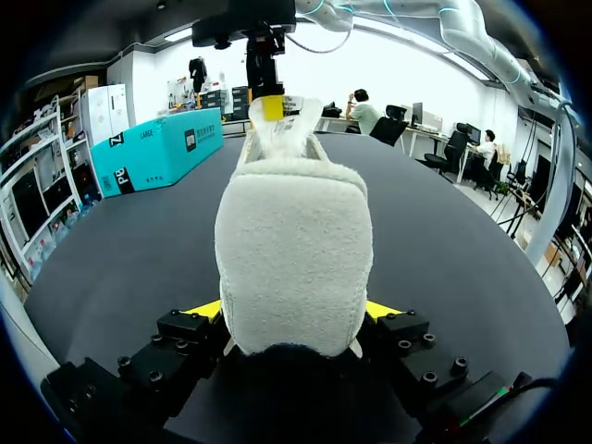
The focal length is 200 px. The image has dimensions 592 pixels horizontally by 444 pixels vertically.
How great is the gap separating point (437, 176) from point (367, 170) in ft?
0.794

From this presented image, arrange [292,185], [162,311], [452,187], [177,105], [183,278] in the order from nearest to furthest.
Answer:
[292,185], [162,311], [183,278], [452,187], [177,105]

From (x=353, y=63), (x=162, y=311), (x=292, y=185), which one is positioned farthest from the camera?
(x=353, y=63)

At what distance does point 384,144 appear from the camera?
71.9 centimetres

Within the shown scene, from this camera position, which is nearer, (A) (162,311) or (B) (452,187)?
(A) (162,311)

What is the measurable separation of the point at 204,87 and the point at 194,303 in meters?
3.447

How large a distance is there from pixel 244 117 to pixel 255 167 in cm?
283.3

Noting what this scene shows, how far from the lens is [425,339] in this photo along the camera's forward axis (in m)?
0.055

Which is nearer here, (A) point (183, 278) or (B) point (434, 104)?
(A) point (183, 278)

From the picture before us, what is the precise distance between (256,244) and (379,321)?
6.2 cm

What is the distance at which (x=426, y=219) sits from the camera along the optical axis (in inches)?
9.79

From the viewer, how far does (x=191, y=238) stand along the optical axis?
0.216 m

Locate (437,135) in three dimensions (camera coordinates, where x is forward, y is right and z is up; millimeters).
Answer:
(2387, 2421, 1550)

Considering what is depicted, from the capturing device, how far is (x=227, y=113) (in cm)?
243.7

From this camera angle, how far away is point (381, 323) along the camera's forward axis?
6.9cm

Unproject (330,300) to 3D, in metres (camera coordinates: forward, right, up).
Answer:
(0.062, 0.012, -0.025)

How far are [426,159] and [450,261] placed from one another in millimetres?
2863

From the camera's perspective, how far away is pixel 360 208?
6.0cm

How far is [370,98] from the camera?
2.494 meters

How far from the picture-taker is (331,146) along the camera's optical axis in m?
0.603

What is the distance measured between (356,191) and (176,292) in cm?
17.4

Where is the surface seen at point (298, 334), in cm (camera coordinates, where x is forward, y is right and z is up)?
(6.4, 0.1, -3.9)

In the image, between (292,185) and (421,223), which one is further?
(421,223)
